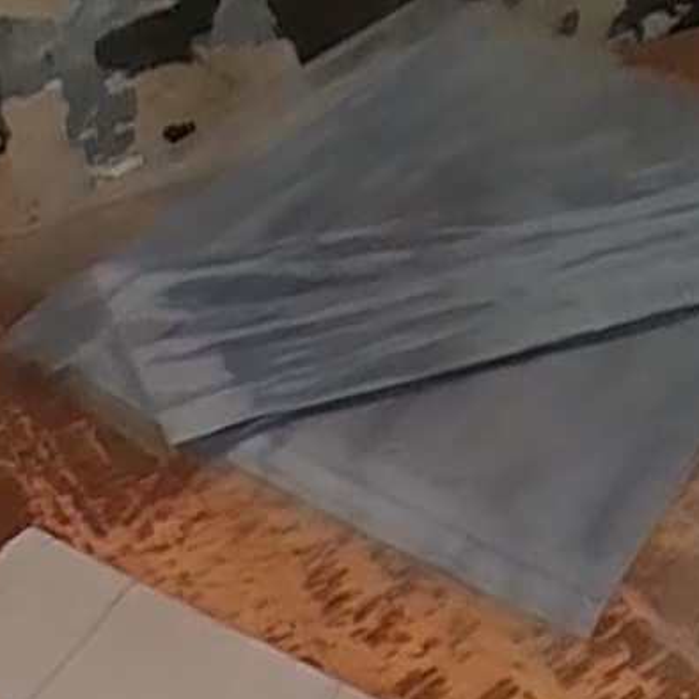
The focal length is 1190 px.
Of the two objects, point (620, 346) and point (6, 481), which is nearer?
point (6, 481)

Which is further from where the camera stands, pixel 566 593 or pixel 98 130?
pixel 98 130

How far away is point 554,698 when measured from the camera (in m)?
0.38

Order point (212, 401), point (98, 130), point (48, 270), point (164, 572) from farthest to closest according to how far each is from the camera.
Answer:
1. point (98, 130)
2. point (48, 270)
3. point (212, 401)
4. point (164, 572)

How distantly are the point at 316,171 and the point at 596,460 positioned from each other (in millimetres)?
227

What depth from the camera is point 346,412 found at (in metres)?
0.47

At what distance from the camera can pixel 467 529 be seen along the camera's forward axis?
42.7cm

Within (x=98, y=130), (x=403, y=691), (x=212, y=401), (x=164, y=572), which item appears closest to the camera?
(x=403, y=691)

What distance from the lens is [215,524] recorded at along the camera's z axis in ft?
1.41

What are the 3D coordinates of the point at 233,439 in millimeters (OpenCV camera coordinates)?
(-44, 34, 455)

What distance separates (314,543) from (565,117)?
31.1 cm

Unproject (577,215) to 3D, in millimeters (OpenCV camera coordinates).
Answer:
(109, -64, 567)

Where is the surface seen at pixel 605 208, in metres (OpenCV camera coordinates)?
(0.123, -0.068, 0.572)

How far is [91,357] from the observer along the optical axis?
19.20 inches

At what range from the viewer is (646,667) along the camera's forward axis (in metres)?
0.39

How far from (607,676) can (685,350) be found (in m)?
0.18

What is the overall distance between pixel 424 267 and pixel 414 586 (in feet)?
0.56

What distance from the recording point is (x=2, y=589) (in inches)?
15.55

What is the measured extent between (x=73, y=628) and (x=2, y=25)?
61.8 cm

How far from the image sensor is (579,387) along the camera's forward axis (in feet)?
1.59

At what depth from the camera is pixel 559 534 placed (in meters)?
0.43

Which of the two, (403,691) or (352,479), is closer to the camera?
(403,691)

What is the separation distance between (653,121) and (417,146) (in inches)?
4.94
